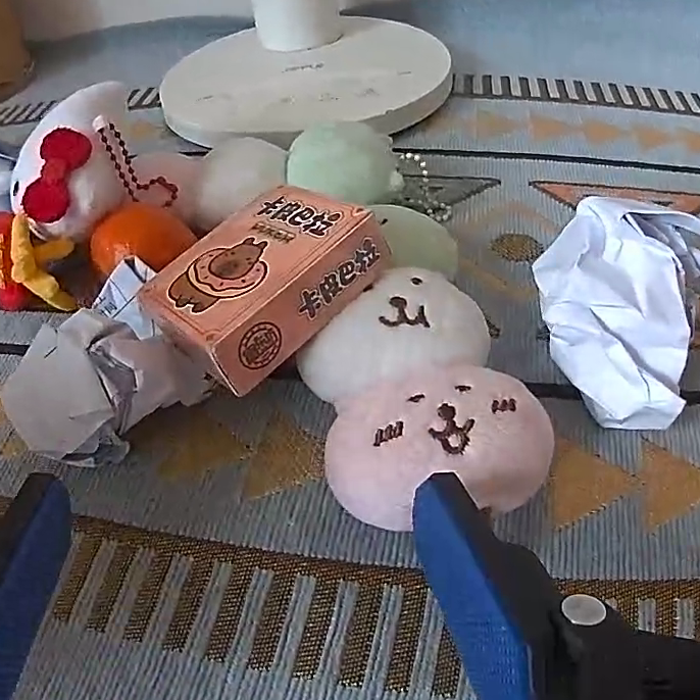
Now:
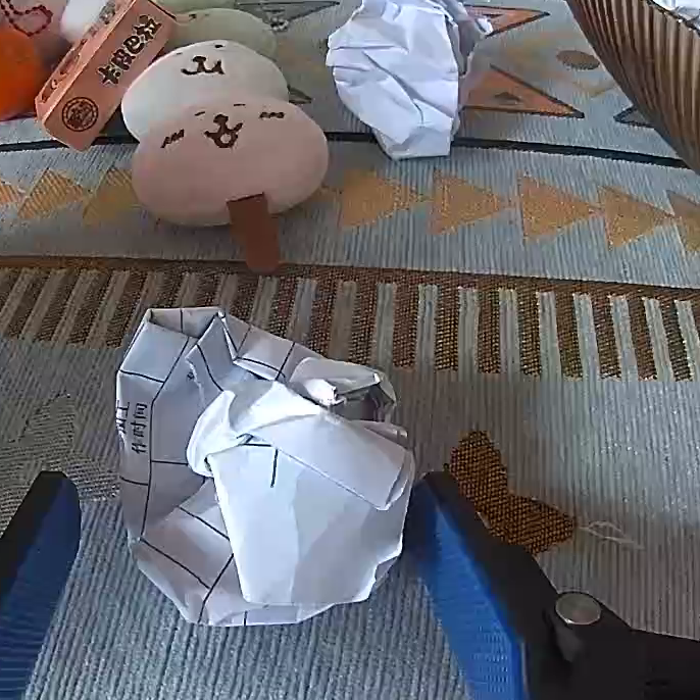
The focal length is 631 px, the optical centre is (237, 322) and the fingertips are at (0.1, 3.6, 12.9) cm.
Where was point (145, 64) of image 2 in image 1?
[347, 300]
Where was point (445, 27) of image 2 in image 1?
[675, 276]
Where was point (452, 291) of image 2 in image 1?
[670, 604]
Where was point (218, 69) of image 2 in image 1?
[423, 320]
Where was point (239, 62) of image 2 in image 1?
[444, 309]
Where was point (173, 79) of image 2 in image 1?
[371, 329]
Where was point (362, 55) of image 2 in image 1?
[589, 313]
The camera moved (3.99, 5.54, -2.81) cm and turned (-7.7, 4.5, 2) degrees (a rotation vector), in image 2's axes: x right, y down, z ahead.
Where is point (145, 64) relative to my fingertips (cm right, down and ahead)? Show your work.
Match in image 1: (347, 300)
Lens distortion: too large to triangulate
Estimated depth ≈ 19.5 cm
Right of the camera ≈ -3.1 cm
Down from the camera ≈ -8.5 cm
Offset = (right, down, depth) - fingertips = (-3.1, -8.5, 19.5) - (0.1, 3.6, 12.9) = (-3.2, -12.1, 6.6) cm
Would the fingertips close on that exact spot? no
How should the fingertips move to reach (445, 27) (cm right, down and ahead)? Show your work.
Match in image 1: (675, 276)
Lens distortion: too large to triangulate
Estimated depth ≈ 16.8 cm
Right of the camera ≈ 6.3 cm
Down from the camera ≈ -8.9 cm
Offset = (right, down, depth) - fingertips = (6.3, -8.9, 16.8) - (0.1, 3.6, 12.9) = (6.2, -12.5, 3.9) cm
Would the fingertips close on that exact spot? no
